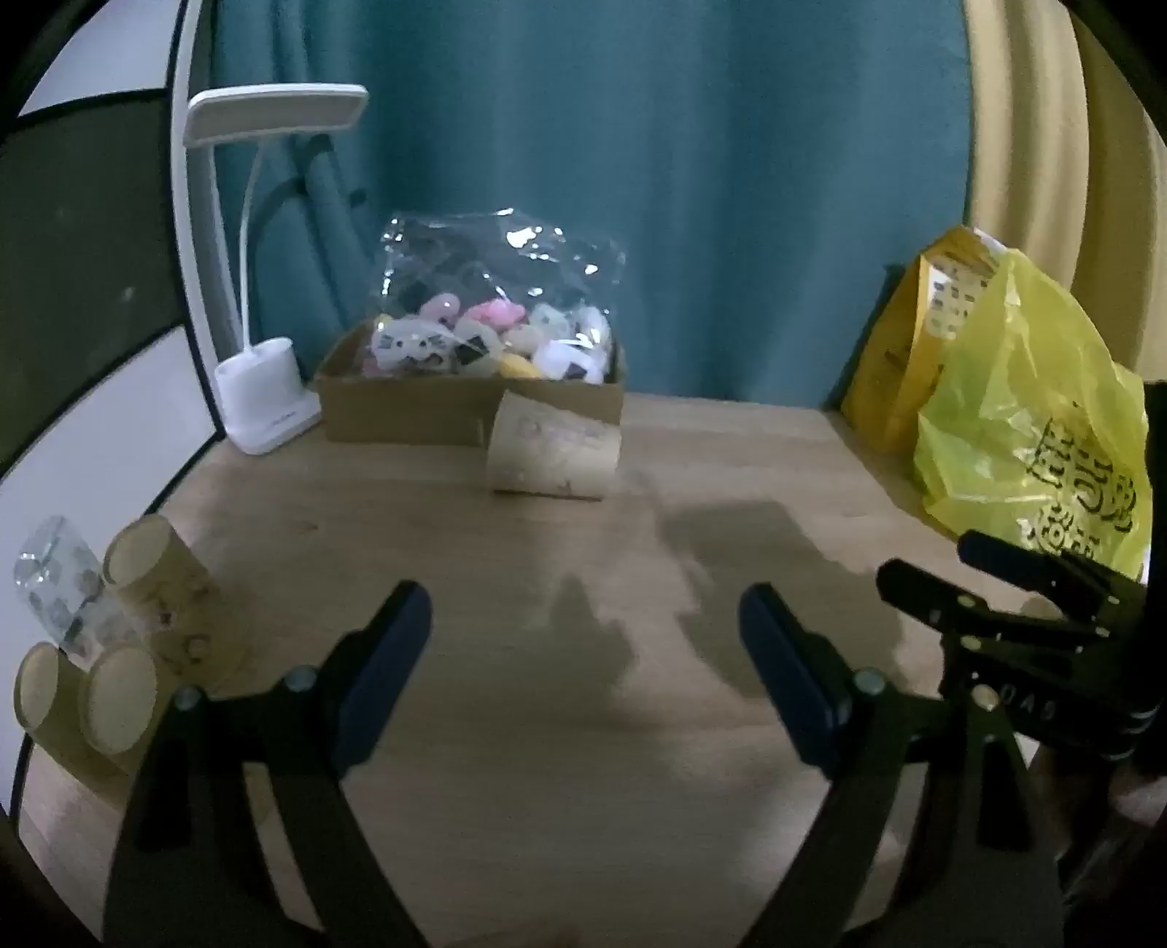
- Teleop here, how wide is the paper cup @ (545, 449) so I can set the jaws (cm)? Roughly is fine. Just the number.
= 6
- ok so the paper cup @ (545, 449) and the yellow bag @ (897, 370), which one is further away from the camera in this shot
= yellow bag
- how long is the paper cup @ (545, 449) actually, not in the image
(in cm) Roughly is fine. Just the number.
= 8
